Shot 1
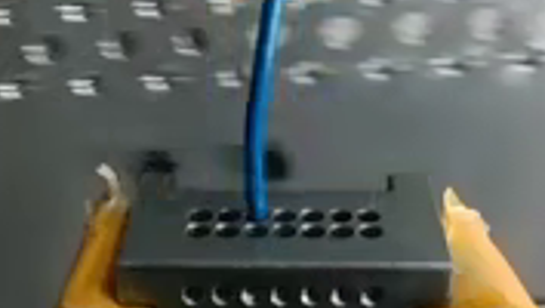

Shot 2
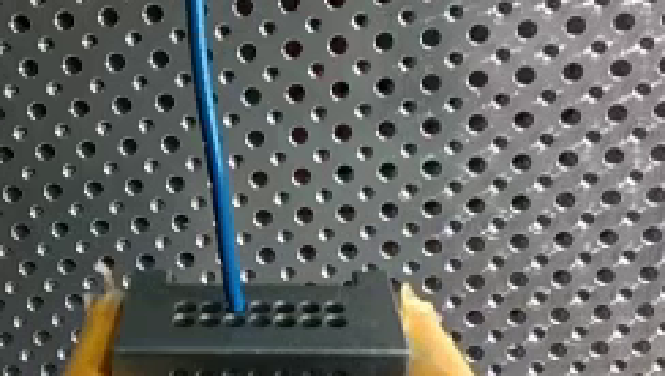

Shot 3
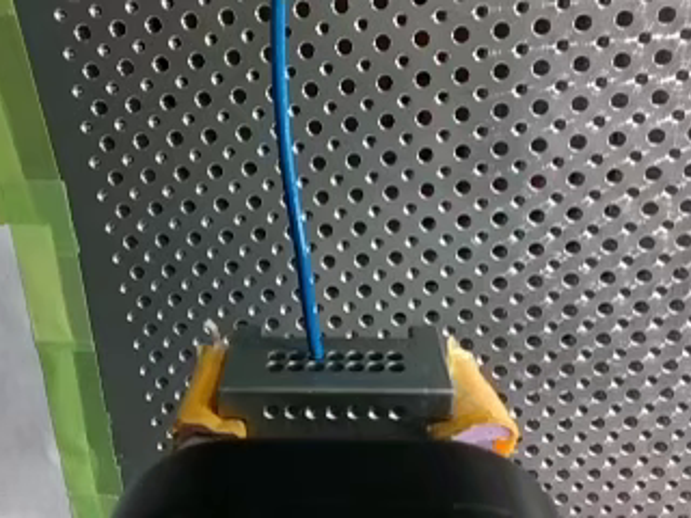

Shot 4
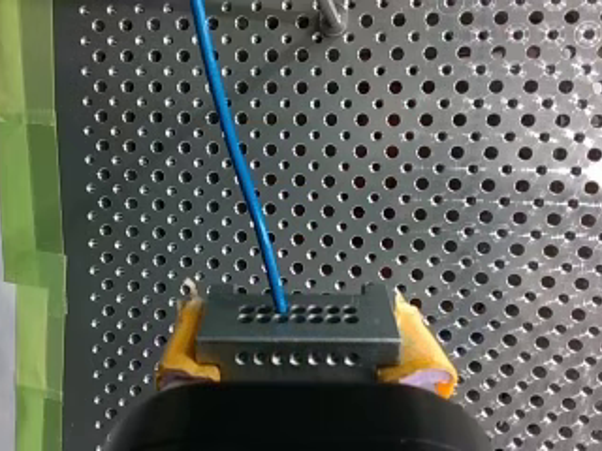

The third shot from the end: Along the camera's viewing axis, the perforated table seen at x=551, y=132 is 0.384m out.
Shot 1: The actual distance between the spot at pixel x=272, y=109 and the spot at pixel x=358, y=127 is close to 0.024m.
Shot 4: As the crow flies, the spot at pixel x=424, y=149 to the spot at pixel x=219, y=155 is 0.136m.
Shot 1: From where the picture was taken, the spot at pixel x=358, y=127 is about 0.256m away.
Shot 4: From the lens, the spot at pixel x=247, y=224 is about 0.389m away.
